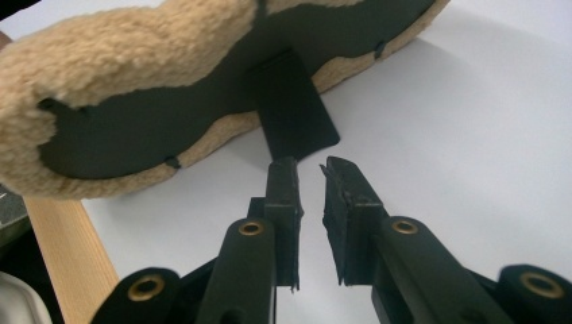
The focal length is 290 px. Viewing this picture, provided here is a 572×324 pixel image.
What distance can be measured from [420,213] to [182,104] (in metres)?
0.153

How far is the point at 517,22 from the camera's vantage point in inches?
9.33

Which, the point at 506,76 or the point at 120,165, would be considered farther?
the point at 506,76

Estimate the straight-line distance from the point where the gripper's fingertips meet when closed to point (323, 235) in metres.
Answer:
0.080

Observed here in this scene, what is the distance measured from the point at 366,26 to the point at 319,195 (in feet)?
0.373

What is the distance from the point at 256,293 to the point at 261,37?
13.0cm

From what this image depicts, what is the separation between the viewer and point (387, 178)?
0.191m

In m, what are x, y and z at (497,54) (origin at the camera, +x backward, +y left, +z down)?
(-0.225, -0.164, -0.083)

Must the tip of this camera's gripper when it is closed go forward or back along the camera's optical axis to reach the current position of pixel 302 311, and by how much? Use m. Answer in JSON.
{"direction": "forward", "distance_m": 0.050}

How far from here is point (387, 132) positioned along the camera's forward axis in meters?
0.208

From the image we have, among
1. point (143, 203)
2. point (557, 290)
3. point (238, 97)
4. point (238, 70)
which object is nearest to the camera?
point (557, 290)

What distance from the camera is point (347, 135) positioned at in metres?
0.211

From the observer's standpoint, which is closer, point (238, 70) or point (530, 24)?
point (238, 70)

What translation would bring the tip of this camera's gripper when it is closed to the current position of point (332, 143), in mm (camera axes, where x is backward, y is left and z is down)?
(-96, -24, -19)

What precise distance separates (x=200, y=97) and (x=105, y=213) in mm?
121

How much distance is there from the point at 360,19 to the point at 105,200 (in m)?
0.219

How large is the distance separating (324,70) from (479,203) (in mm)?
131

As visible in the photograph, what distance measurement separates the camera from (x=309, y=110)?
0.197 m

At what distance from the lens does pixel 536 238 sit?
0.528ft

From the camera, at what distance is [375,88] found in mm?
228

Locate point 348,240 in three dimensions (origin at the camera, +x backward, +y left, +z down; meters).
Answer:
(-0.076, -0.016, 0.021)

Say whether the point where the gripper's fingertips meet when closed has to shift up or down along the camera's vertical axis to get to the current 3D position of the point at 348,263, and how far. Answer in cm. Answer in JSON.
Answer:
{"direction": "down", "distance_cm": 2.1}

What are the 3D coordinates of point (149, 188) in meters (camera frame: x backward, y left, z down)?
(-0.218, 0.102, 0.020)

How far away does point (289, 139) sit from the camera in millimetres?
202

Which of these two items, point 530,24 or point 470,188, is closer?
point 470,188

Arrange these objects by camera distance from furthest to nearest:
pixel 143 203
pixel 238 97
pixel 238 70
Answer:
pixel 143 203, pixel 238 97, pixel 238 70

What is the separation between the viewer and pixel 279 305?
0.544ft
